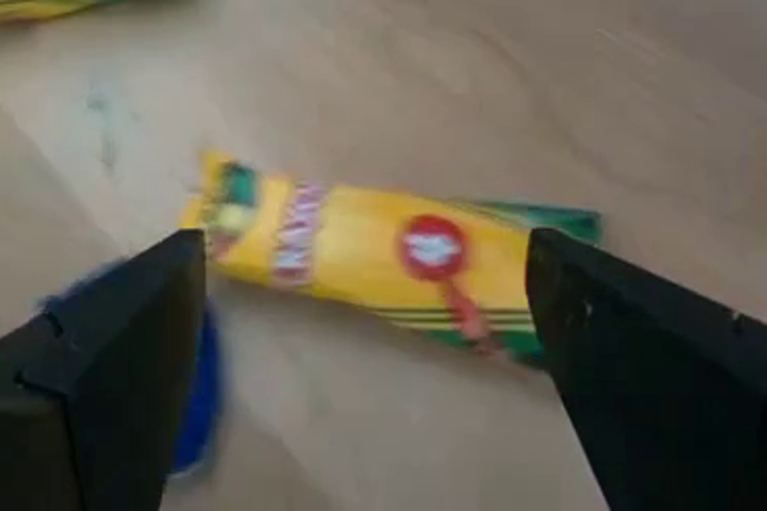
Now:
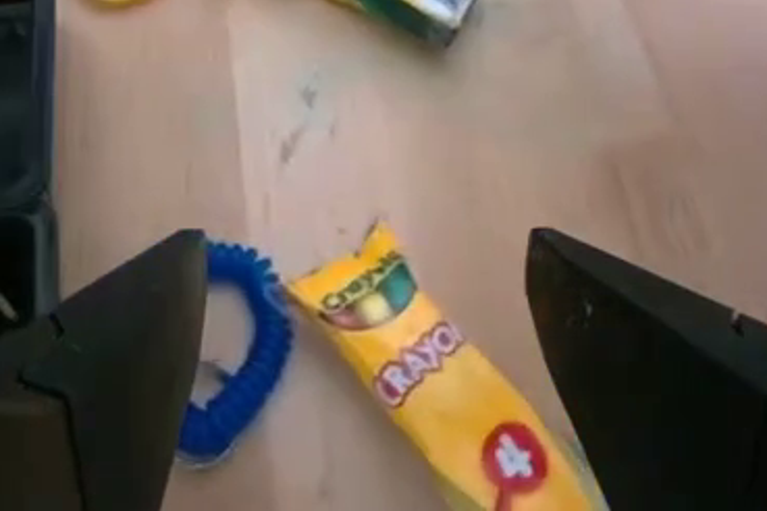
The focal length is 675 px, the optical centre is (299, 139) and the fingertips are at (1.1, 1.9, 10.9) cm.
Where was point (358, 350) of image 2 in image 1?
[242, 262]
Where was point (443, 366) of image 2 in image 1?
[323, 220]
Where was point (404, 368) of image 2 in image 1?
[290, 247]
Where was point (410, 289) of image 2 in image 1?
[252, 180]
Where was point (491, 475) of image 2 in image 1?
[421, 275]
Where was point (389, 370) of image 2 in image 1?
[279, 258]
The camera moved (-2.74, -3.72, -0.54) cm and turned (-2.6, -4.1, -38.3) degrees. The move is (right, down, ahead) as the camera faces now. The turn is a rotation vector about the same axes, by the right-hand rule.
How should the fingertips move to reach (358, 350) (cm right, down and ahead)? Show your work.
Same point in image 1: (242, 262)
Lens distortion: small
Without the rotation = (242, 262) rotated by (2.6, 4.1, 38.3) degrees = (234, 187)
Disparity in y = 187 - 350 = -163 px
Pixels from centre = 187 - 139 = 48 px
Depth = (focal length * move down - pixels from centre * move ahead) / disparity = (675 * (-3.72) - 48 * (-0.54)) / (-163) = (-2511 - (-25.92)) / (-163) = -2485.08 / (-163) = 15.2 cm
Right of the camera = (x - centre x) * depth / focal length = (358 - 299) * 15.2 / 675 = 1.3 cm
Down from the camera = (y - centre y) * depth / focal length = (350 - 139) * 15.2 / 675 = 4.8 cm
From the fingertips = (right, down, depth) - fingertips = (1.3, 4.8, 15.2) - (1.1, 1.9, 10.9) = (0.2, 2.9, 4.3) cm
If I closed now, would that point be between the fingertips? no
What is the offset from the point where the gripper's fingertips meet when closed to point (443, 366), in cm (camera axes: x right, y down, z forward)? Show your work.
Same point in image 1: (323, 220)
Lens distortion: small
Without the rotation = (323, 220) rotated by (2.6, 4.1, 38.3) degrees = (322, 204)
Disparity in y = 204 - 366 = -162 px
Pixels from centre = 204 - 139 = 65 px
Depth = (focal length * move down - pixels from centre * move ahead) / disparity = (675 * (-3.72) - 65 * (-0.54)) / (-162) = (-2511 - (-35.1)) / (-162) = -2475.9 / (-162) = 15.3 cm
Right of the camera = (x - centre x) * depth / focal length = (443 - 299) * 15.3 / 675 = 3.3 cm
Down from the camera = (y - centre y) * depth / focal length = (366 - 139) * 15.3 / 675 = 5.1 cm
From the fingertips = (right, down, depth) - fingertips = (3.3, 5.1, 15.3) - (1.1, 1.9, 10.9) = (2.2, 3.2, 4.4) cm
If I closed now, would that point be between the fingertips? no
